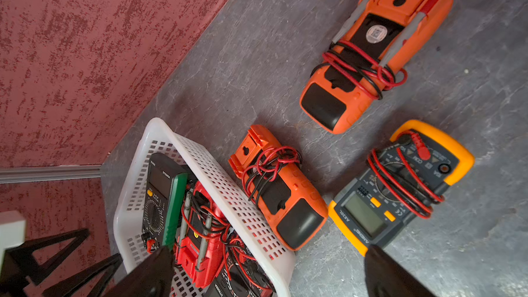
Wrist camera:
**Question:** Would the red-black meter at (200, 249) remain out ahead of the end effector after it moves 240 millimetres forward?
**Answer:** No

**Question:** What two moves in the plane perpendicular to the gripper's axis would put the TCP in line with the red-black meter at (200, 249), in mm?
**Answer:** 106 millimetres left, 197 millimetres down

